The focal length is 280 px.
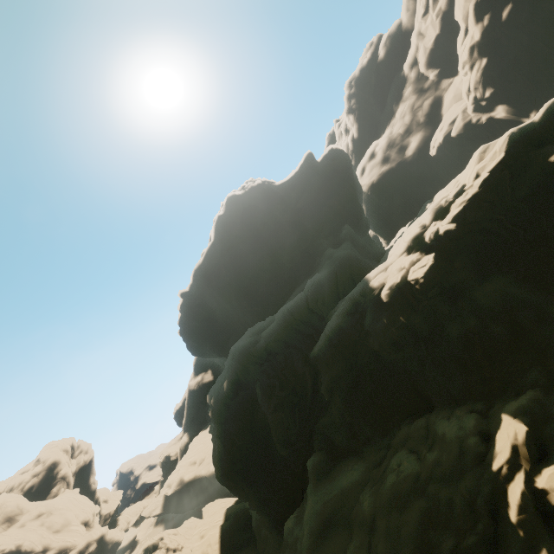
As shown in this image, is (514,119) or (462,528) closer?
(462,528)

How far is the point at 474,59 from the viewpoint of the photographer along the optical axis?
4978 cm

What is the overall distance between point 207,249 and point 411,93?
7151 centimetres

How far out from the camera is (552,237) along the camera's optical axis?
56.6 ft

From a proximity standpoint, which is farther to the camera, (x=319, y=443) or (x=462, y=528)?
(x=319, y=443)

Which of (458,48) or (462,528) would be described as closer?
(462,528)

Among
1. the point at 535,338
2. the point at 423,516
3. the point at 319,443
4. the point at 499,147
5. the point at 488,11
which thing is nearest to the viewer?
the point at 423,516

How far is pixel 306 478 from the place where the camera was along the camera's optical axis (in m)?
29.9

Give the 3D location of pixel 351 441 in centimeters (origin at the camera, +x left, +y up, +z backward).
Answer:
(-626, -1378, -2314)

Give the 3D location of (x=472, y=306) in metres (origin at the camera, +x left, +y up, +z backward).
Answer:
(-12.81, -1.96, -18.17)

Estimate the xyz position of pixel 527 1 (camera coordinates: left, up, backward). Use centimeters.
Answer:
(-3737, 4112, -4131)

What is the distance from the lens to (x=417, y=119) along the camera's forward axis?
72.8m

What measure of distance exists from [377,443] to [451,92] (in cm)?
7650

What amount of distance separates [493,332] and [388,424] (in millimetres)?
10330

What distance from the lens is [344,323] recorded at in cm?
2388

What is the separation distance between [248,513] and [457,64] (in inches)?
3759

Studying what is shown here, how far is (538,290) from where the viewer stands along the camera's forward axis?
1697 cm

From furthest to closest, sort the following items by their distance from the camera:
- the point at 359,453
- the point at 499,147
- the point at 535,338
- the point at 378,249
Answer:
1. the point at 378,249
2. the point at 359,453
3. the point at 499,147
4. the point at 535,338

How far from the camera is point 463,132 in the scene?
56062 millimetres

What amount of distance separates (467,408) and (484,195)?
534 inches

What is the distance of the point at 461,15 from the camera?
1953 inches

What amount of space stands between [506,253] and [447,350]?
8228 millimetres

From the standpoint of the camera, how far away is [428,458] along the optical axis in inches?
620
